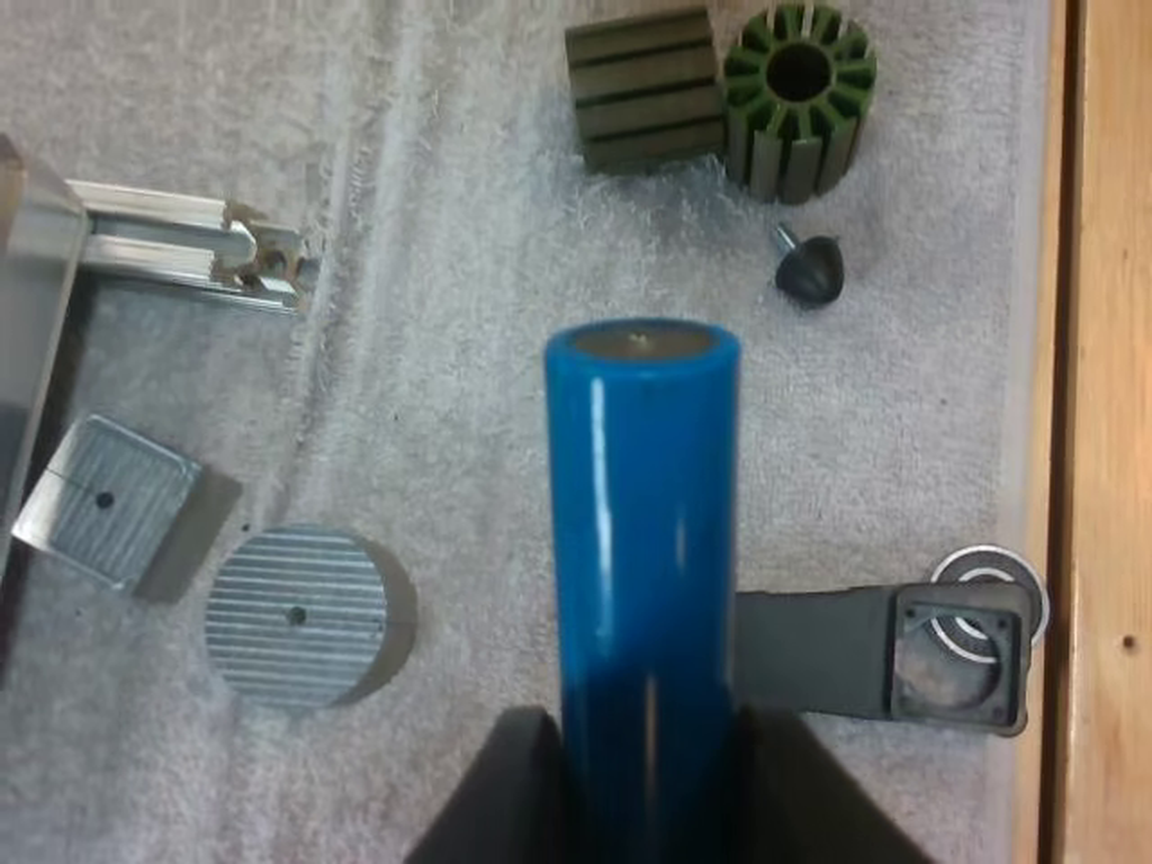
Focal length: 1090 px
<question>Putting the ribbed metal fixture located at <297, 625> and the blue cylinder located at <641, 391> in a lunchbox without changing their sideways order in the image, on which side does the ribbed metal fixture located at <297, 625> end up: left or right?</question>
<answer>Left</answer>
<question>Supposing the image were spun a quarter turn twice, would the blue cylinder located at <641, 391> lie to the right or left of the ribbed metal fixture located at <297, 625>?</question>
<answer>Left</answer>
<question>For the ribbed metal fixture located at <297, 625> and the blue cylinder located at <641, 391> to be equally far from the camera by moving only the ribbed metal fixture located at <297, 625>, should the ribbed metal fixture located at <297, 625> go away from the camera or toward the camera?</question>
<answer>Toward the camera</answer>
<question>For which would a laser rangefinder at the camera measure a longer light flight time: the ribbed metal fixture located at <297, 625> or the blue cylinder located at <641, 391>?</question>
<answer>The ribbed metal fixture</answer>
